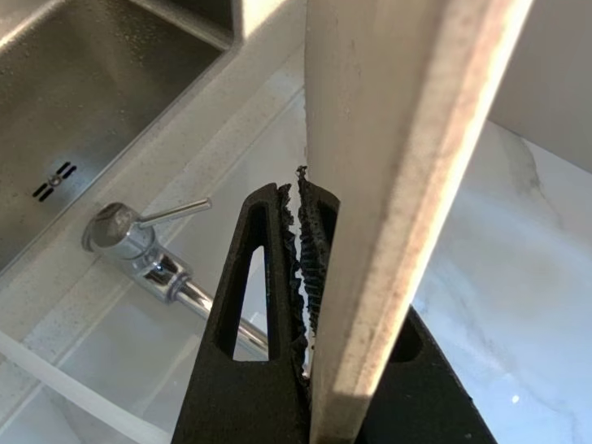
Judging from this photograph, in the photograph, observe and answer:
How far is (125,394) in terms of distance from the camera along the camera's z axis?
0.52 meters

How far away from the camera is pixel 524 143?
0.71 metres

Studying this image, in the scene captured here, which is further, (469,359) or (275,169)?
(275,169)

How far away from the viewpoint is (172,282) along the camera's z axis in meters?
0.51

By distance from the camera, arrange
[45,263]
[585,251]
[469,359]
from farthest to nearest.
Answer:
1. [585,251]
2. [469,359]
3. [45,263]

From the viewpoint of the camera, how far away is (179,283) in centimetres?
51.0

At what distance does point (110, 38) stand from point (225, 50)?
0.14m

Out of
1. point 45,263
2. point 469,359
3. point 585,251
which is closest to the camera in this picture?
point 45,263

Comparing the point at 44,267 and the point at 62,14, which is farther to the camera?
the point at 62,14

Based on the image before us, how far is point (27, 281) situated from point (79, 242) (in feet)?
0.20

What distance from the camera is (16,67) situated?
551 mm

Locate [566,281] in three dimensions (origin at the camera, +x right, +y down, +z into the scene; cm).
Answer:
(30.5, 6.8, 62.3)

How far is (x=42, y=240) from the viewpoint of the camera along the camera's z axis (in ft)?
1.57

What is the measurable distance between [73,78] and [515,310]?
555mm

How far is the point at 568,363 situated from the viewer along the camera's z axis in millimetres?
579

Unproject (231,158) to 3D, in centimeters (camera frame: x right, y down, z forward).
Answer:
(-8.5, -8.0, 65.3)

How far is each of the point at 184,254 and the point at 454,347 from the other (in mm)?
311

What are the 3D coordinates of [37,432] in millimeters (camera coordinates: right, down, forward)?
(-258, 209, 493)

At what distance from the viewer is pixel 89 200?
19.84 inches

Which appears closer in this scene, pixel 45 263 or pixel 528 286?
pixel 45 263

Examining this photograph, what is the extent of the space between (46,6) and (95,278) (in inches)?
12.74

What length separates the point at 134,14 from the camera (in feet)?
1.98

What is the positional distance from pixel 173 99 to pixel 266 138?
0.15 metres
